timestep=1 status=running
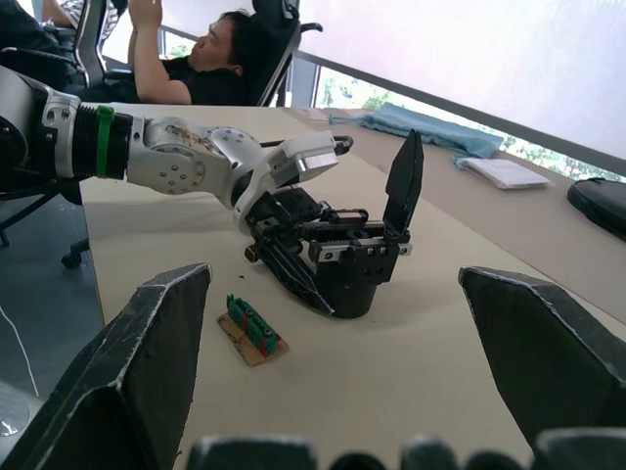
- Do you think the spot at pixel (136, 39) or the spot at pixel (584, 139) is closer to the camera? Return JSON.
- {"answer": "spot at pixel (584, 139)"}
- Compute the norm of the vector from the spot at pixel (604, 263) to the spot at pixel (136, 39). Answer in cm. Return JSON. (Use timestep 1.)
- {"answer_cm": 123.9}
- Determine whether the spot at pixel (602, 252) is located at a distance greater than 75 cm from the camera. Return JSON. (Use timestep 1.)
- {"answer": false}
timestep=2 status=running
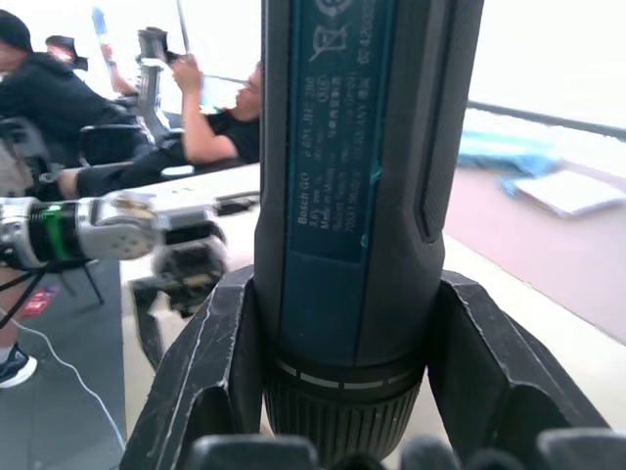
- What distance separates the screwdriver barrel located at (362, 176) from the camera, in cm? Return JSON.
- {"answer_cm": 6.0}
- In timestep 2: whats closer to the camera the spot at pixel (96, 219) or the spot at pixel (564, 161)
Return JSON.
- {"answer": "spot at pixel (96, 219)"}
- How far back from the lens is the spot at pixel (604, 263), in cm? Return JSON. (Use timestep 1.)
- {"answer_cm": 42.9}
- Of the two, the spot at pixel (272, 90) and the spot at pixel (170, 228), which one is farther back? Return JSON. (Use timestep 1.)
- {"answer": "spot at pixel (272, 90)"}
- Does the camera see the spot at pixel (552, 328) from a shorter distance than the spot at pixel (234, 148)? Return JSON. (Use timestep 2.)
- {"answer": true}
